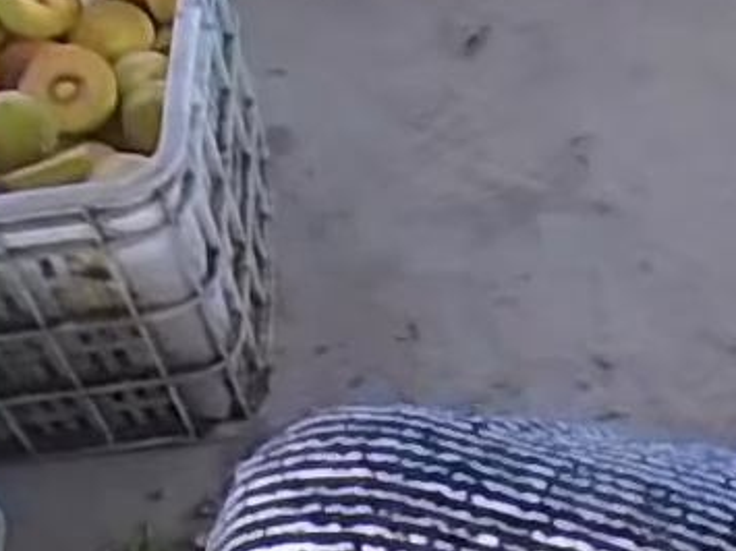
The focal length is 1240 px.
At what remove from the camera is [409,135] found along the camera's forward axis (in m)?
1.186

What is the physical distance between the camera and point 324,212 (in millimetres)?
1125

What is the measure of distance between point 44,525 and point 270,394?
0.623ft

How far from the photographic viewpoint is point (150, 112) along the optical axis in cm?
89.8

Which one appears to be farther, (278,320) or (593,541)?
(278,320)

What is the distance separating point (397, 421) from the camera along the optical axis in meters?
0.387

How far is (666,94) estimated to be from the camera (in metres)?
1.192

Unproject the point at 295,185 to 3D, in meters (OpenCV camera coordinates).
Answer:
(-0.065, -0.082, 1.147)

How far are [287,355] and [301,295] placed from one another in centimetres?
7.3

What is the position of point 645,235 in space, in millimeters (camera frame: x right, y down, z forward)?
(243, -35, 1067)

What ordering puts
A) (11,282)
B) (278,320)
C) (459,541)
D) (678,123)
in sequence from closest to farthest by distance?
(459,541) → (11,282) → (278,320) → (678,123)

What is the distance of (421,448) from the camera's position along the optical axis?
1.243 ft

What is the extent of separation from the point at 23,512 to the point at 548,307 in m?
0.433

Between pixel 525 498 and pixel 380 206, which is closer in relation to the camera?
pixel 525 498

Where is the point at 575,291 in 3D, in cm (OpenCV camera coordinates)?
(17.3, 1.3, 102.0)

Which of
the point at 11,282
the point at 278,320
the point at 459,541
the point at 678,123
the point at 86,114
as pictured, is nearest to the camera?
the point at 459,541

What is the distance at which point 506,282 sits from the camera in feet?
3.421

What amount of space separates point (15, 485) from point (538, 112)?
1.891ft

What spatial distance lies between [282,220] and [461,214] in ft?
0.527

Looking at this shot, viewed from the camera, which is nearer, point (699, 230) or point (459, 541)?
point (459, 541)

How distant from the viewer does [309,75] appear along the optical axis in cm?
122.3

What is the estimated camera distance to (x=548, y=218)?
1114mm
